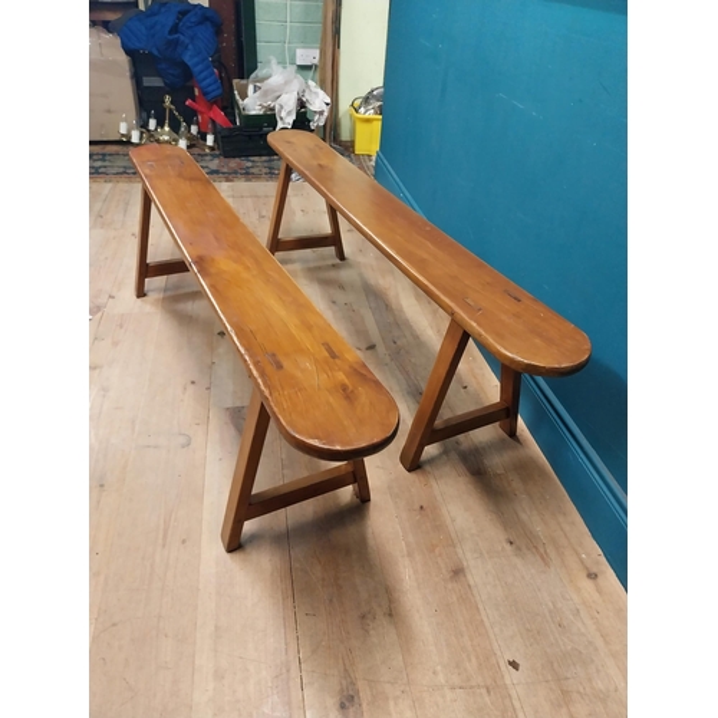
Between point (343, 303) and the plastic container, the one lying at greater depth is the plastic container.
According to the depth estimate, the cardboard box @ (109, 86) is 3.88 m from the camera.
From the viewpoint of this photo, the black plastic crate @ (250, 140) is 4.00 m away.
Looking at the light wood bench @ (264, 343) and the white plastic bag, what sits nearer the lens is the light wood bench.
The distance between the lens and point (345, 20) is 4.06 m.
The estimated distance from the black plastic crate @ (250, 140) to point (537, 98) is 1.82 m.
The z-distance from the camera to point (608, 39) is 2.28 m.
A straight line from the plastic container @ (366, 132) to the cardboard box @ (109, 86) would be 1.17 m long.
